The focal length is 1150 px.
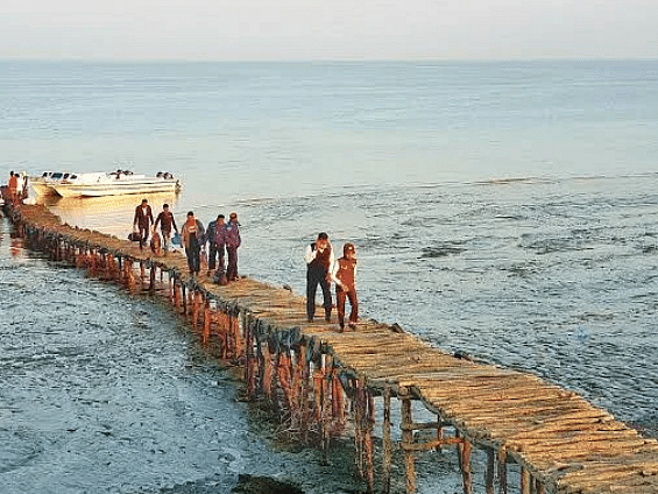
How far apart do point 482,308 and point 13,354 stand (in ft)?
45.3

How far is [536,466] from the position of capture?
1436 centimetres

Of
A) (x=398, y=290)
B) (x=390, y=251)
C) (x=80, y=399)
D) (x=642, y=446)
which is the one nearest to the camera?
(x=642, y=446)

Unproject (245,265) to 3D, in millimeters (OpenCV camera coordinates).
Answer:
(-3077, 662, 42037)

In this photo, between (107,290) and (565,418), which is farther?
(107,290)

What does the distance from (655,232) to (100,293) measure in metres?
23.9

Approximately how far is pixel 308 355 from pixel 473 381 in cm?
438

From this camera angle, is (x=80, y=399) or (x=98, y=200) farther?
(x=98, y=200)

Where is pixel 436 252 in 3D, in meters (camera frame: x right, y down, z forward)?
(4.09, 0.20, 44.06)

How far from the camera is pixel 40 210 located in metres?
52.8

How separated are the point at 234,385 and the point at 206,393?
2.57ft

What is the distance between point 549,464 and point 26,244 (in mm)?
36880

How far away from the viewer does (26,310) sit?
112 ft

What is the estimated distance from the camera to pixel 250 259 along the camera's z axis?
43.4 meters

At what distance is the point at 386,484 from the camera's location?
728 inches

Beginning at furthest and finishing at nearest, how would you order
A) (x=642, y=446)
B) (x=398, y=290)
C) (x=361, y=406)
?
(x=398, y=290), (x=361, y=406), (x=642, y=446)

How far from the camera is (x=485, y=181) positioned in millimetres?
71111

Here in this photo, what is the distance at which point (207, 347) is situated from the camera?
2947cm

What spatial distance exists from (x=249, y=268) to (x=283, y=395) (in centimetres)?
1707

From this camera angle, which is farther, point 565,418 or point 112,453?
point 112,453

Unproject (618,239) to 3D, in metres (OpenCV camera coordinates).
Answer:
(11.65, -0.30, 46.63)

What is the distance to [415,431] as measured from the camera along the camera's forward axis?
22380 millimetres

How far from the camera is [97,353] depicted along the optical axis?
2910 centimetres
